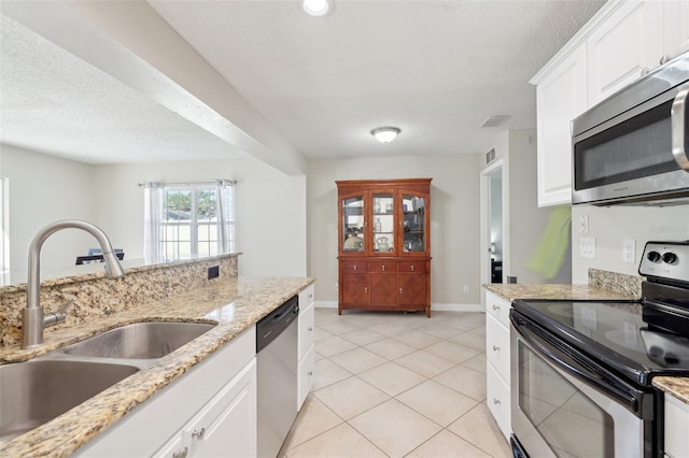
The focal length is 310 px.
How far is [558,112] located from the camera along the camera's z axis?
1744 millimetres

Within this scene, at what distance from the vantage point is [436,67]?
2100mm

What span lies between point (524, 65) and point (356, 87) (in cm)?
116

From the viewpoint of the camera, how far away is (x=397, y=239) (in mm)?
4320

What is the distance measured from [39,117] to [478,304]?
5.69 metres

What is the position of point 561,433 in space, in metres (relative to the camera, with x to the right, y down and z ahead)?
(0.80, 0.75, 1.14)

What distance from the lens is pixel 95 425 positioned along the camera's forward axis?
58 cm

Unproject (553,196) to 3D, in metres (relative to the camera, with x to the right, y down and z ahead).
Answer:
(1.21, -0.19, 1.80)

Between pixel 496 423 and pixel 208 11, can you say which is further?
pixel 496 423

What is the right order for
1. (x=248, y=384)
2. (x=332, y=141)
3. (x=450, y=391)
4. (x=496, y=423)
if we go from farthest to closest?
(x=332, y=141)
(x=450, y=391)
(x=496, y=423)
(x=248, y=384)

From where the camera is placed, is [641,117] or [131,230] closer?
[641,117]

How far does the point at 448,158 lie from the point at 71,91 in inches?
170

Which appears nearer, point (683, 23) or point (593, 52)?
point (683, 23)

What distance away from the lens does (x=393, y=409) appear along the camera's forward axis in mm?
2098

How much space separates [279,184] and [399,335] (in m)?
2.85

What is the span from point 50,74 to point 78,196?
11.4 ft

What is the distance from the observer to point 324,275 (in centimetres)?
485

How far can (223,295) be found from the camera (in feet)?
5.82

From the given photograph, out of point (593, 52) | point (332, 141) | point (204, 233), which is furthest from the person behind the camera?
point (204, 233)

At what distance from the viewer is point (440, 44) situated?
1.84m

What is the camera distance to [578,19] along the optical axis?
5.38 feet

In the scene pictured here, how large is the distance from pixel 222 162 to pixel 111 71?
354cm

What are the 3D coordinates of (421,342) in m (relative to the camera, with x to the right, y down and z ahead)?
(0.82, 1.21, 3.31)
